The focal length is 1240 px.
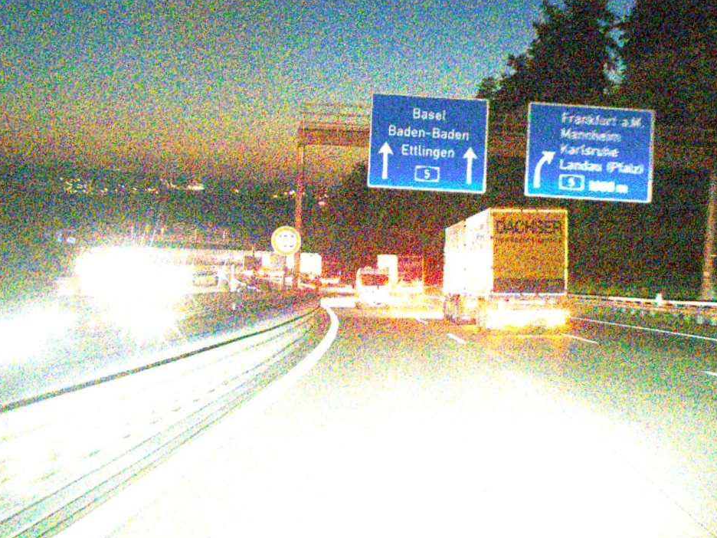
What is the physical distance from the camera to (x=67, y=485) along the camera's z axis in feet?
32.4

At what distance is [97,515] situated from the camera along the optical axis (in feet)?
28.2

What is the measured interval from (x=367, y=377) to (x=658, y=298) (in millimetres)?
38660

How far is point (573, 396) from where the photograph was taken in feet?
57.2

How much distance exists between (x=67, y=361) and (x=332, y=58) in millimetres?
45938

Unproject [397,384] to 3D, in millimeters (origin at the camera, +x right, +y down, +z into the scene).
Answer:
(643, 1765, 19830)

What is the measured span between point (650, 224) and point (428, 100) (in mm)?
23998

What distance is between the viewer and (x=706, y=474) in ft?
32.5

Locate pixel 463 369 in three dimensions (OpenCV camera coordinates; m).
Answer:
(1.99, 1.82, 23.41)

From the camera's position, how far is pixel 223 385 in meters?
19.1

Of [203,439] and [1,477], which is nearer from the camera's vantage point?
[1,477]

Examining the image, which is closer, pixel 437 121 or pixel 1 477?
pixel 1 477

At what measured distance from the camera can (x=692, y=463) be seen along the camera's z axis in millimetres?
10679

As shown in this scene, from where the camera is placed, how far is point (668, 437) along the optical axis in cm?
1261

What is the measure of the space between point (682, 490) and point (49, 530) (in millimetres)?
4603

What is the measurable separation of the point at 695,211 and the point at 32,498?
64.8 metres

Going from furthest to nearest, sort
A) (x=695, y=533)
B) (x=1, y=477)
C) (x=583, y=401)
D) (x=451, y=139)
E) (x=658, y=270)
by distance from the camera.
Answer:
(x=658, y=270) > (x=451, y=139) > (x=583, y=401) > (x=1, y=477) > (x=695, y=533)

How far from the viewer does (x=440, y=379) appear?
20.7 meters

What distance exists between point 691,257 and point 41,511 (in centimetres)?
6007

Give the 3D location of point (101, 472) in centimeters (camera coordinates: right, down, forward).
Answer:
(-215, 164, 1062)

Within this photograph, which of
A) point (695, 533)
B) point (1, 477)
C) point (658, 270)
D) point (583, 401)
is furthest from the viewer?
point (658, 270)

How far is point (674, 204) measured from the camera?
2883 inches
